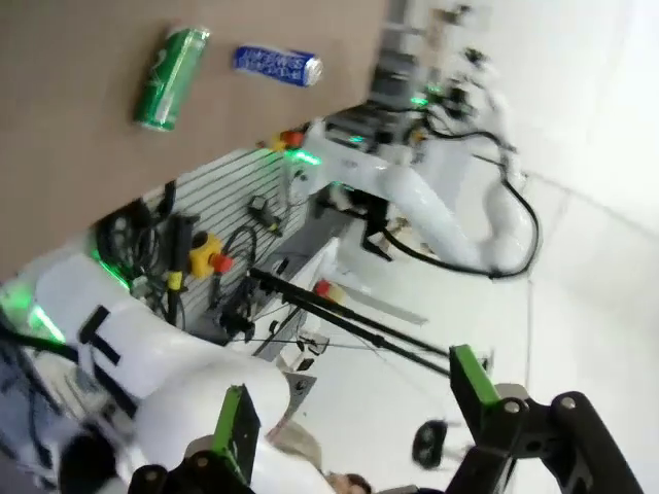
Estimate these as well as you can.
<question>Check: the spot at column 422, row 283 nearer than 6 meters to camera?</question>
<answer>yes</answer>
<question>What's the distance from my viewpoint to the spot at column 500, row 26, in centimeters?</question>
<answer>338.4 centimeters from the camera.</answer>
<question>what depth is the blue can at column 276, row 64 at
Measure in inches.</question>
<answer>I'd say 18.5 inches.</answer>
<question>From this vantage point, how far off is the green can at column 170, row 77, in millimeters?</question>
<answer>353 millimeters or so.</answer>
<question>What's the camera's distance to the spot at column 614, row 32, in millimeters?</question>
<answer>Roughly 2714 millimeters.</answer>
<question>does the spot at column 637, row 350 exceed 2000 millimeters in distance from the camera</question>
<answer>yes</answer>
